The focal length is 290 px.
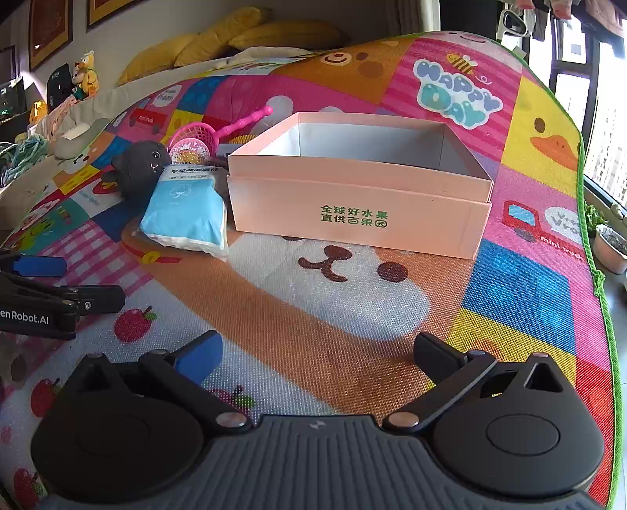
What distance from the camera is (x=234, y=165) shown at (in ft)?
0.690

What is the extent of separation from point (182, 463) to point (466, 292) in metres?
0.193

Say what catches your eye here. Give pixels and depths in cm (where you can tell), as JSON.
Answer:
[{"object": "glittery ball", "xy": [188, 153], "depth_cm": 32.6}, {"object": "pink scoop", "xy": [200, 133]}, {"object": "play mat", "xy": [352, 314], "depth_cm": 17.2}, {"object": "pink box", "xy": [352, 204], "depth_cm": 21.0}, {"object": "dark plush", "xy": [141, 168], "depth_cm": 26.2}, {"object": "blue-and-white tissue pack", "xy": [183, 207], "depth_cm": 20.1}]

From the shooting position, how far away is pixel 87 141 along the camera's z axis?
3.224 ft

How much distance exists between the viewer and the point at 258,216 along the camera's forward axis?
0.759 ft

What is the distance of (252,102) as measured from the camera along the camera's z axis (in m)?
0.416

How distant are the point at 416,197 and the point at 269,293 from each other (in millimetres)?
119

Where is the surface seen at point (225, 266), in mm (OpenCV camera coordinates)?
(-67, 1, 207)

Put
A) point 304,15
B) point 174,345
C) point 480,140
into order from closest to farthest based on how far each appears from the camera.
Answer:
point 174,345 < point 480,140 < point 304,15

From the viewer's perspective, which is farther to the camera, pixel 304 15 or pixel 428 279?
pixel 304 15

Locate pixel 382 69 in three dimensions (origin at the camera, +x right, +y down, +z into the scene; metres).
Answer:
(0.099, -0.297, 0.365)

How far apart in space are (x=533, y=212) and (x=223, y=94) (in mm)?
514

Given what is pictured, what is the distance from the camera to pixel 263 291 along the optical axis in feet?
0.615

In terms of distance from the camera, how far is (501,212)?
0.277 metres

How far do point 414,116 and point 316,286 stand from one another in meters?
0.320

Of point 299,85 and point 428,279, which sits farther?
point 299,85

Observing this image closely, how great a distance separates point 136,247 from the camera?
0.750 ft

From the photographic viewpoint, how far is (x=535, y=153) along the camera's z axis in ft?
1.067
